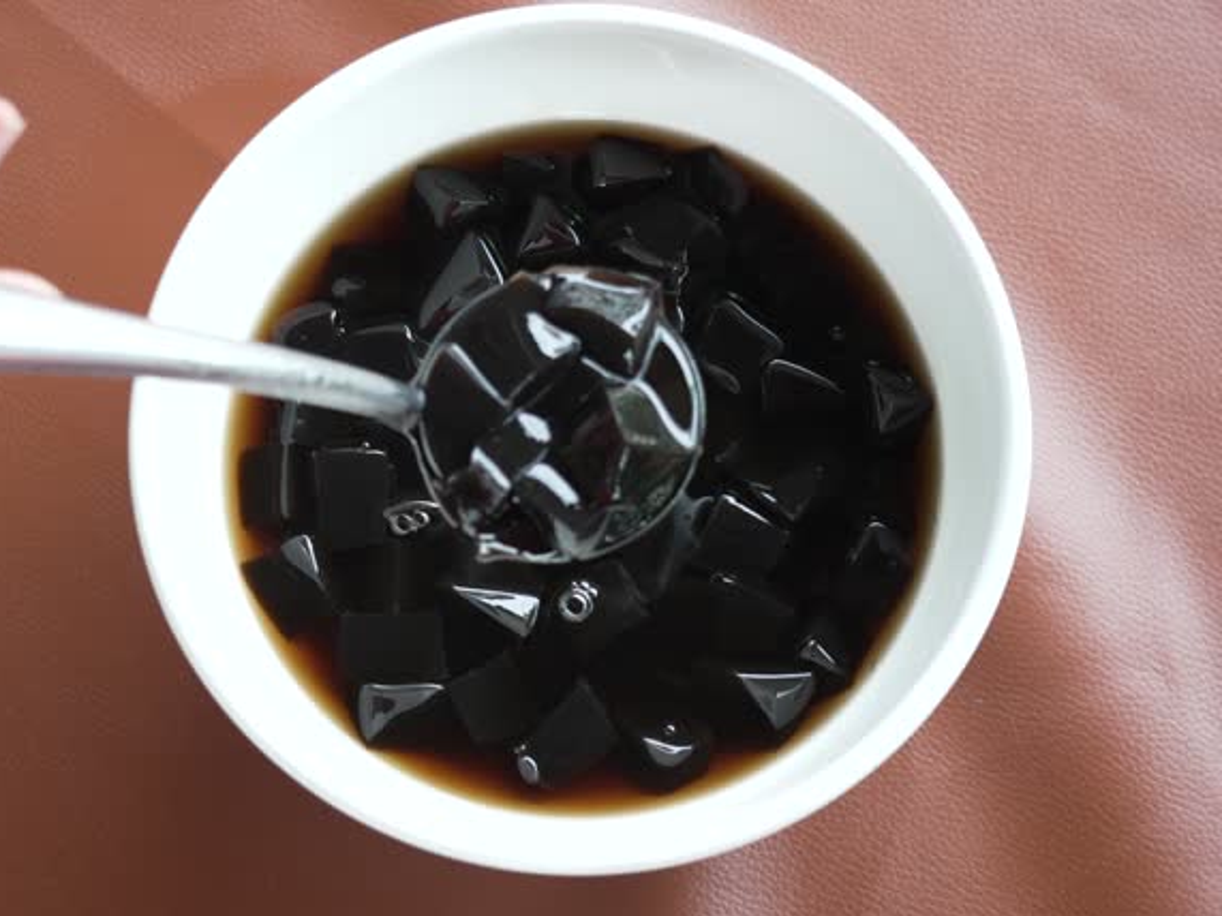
What depth does the camera see the cube of black jelly in spoon located at [514, 339] at?
A) 109 millimetres B) 207 millimetres C) 395 millimetres
C) 395 millimetres
What depth does the camera see the spoon handle at?
A) 323 millimetres B) 562 millimetres
A) 323 millimetres
What depth does the camera see the metal spoon located at [334, 382] at?
A) 1790 millimetres B) 380 millimetres C) 637 millimetres D) 1067 millimetres
B) 380 millimetres
Judging by the image, how wide do you think the cube of black jelly in spoon located at [514, 339] is?
A) 21 millimetres B) 37 millimetres
A) 21 millimetres
